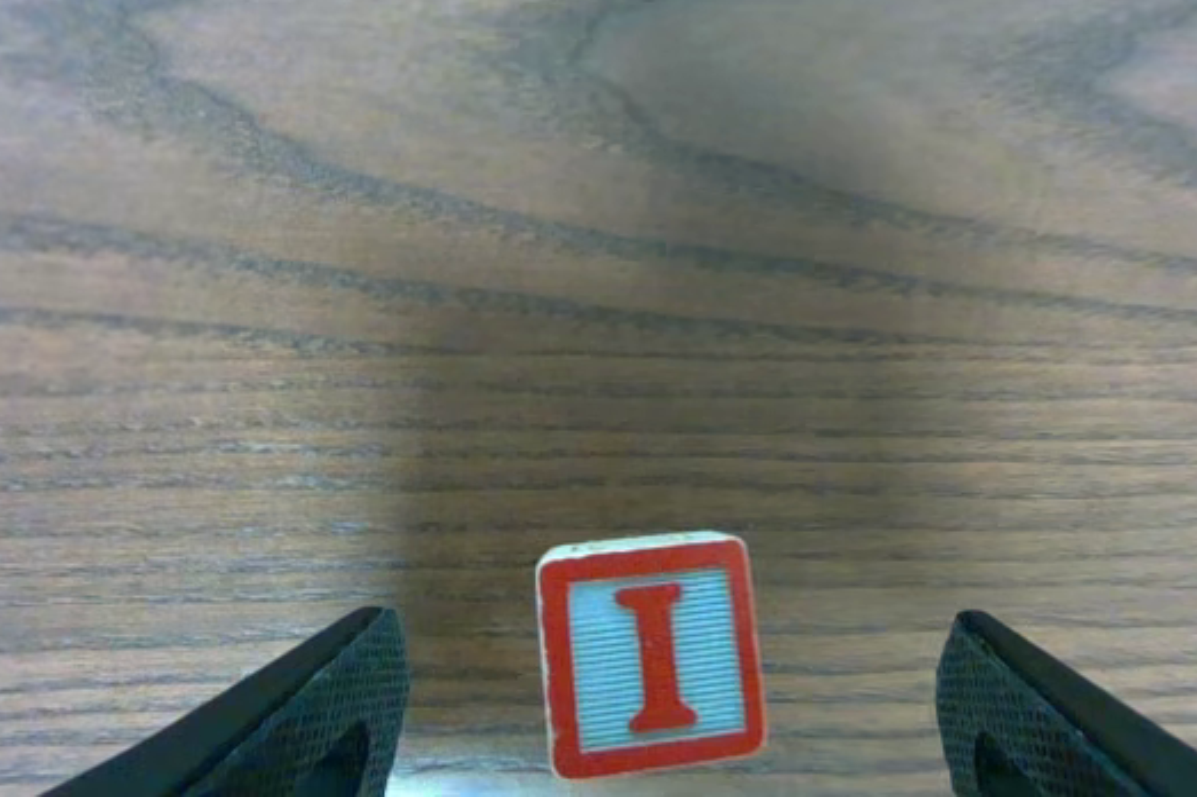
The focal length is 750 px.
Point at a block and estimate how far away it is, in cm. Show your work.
Pixel: (648, 633)
Endpoints: (543, 664), (755, 643)
Span in the image = √((755 - 543)² + (664 - 643)²) = 213 px
True span ≈ 2.9 cm
Depth = focal length · true span / span in the image = 750 · 2.9 / 213 = 10.2 cm
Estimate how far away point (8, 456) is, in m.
0.127
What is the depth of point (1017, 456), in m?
0.146
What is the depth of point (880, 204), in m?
0.151
